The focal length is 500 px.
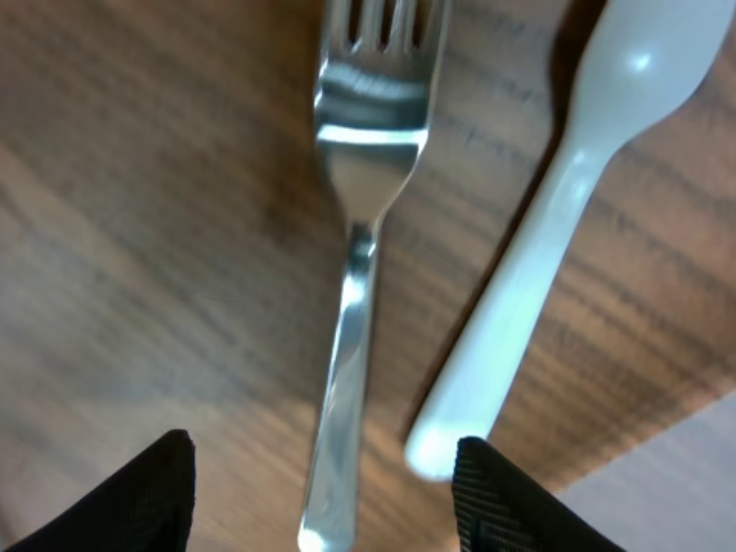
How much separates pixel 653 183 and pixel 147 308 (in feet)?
0.43

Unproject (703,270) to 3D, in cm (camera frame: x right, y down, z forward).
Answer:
(8.7, -0.1, 13.7)

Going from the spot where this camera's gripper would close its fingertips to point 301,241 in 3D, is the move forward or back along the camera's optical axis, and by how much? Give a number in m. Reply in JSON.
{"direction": "forward", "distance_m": 0.030}

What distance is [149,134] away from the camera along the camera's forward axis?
11.1 centimetres

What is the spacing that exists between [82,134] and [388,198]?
0.239 ft

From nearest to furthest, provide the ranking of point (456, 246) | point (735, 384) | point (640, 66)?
1. point (640, 66)
2. point (456, 246)
3. point (735, 384)

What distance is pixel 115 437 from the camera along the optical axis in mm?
146

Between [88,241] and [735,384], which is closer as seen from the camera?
[88,241]

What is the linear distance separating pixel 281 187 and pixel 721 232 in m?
0.11

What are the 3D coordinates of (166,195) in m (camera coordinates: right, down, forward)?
(-0.049, -0.020, 0.117)

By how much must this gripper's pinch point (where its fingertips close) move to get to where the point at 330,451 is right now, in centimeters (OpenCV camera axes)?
(-0.3, 2.0, 5.7)

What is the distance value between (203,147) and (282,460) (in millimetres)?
97

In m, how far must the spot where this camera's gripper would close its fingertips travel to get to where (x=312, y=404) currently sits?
0.05

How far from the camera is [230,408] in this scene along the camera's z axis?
5.68 inches

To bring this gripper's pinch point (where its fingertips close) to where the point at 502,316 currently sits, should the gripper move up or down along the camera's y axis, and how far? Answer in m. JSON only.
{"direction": "up", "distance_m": 0.024}

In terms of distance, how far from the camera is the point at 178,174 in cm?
11.5

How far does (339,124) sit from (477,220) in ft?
0.14

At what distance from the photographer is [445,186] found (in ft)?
0.40

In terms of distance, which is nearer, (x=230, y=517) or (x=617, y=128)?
(x=617, y=128)

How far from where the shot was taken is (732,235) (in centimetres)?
13.3

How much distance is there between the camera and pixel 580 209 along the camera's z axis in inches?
4.83

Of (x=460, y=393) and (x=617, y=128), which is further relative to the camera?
(x=460, y=393)

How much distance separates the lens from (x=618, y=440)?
0.524ft

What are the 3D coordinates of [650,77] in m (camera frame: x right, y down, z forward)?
(0.057, -0.040, 0.105)

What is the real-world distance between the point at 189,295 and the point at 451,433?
8.3cm

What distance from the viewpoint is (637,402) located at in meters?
0.15

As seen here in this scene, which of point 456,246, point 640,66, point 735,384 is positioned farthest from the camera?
point 735,384
